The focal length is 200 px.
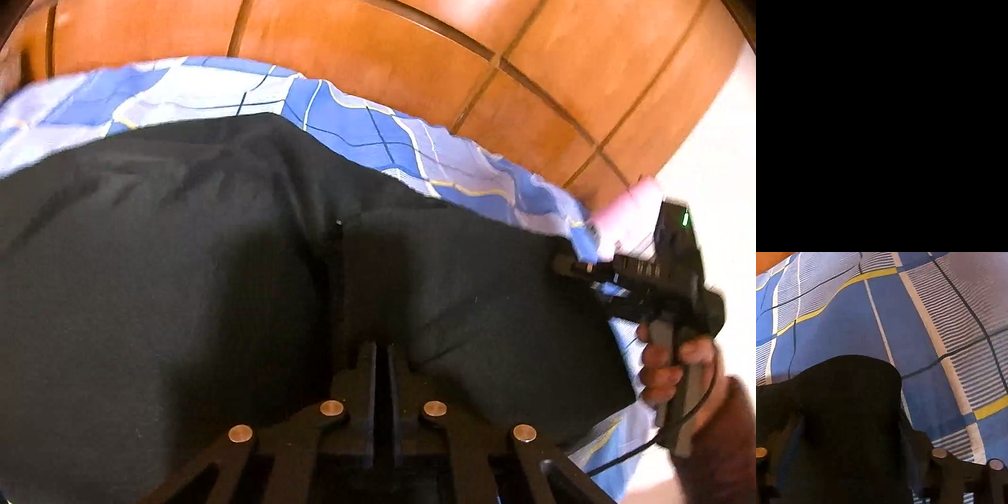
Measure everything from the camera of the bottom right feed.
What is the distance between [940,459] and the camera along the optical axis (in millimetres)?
81

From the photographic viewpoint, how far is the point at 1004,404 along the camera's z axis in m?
0.120

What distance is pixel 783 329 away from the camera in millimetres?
214

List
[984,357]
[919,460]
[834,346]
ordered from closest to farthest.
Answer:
[919,460] → [984,357] → [834,346]

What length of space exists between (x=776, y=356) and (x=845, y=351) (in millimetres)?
90

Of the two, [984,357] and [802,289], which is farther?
[802,289]

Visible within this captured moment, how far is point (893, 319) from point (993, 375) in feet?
0.315

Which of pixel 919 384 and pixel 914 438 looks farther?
pixel 919 384

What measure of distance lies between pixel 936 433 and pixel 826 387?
0.079 meters

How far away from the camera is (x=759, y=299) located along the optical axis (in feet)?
0.863

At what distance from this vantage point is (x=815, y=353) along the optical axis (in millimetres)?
184

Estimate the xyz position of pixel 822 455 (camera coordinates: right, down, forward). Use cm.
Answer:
(-3.2, 4.4, 10.5)

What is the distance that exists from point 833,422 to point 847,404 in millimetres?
13

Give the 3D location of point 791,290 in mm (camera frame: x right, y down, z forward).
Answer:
(-119, -117, 235)

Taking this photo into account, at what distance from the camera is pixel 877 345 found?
170mm

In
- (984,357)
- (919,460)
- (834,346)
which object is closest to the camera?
(919,460)

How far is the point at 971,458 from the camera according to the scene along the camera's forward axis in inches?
4.60

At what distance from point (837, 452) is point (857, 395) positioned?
0.121 ft

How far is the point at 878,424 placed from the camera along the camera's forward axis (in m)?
0.116

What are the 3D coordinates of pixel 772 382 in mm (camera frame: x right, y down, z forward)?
(-114, 6, 193)

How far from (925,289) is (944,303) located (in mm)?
24

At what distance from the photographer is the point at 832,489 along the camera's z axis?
9.6 centimetres
